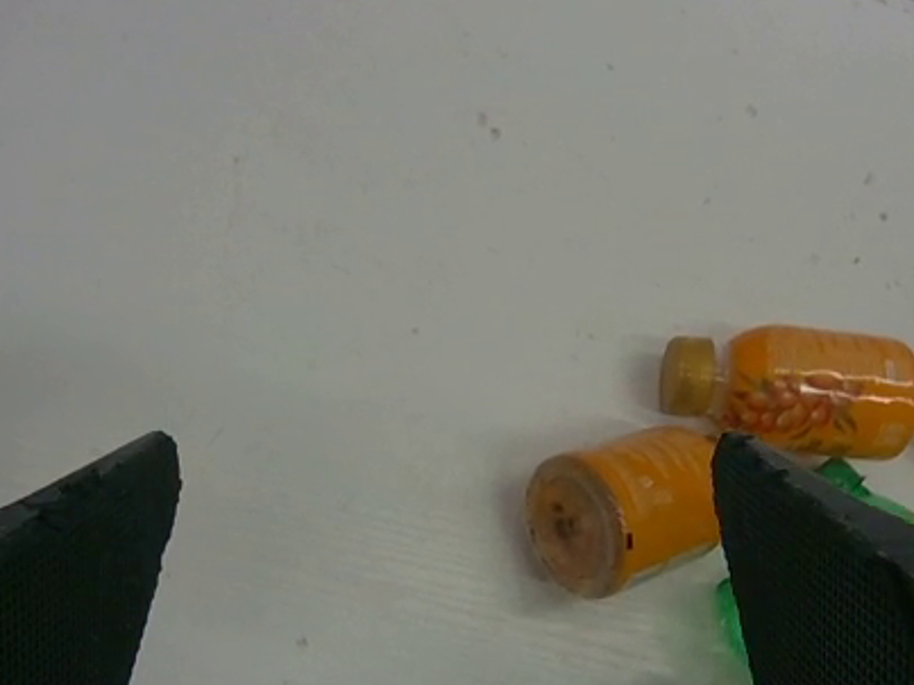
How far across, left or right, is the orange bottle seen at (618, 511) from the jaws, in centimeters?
Roughly 6.3 cm right for the orange bottle seen at (618, 511).
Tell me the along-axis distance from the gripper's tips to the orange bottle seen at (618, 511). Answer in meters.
That'd be 0.108 m.
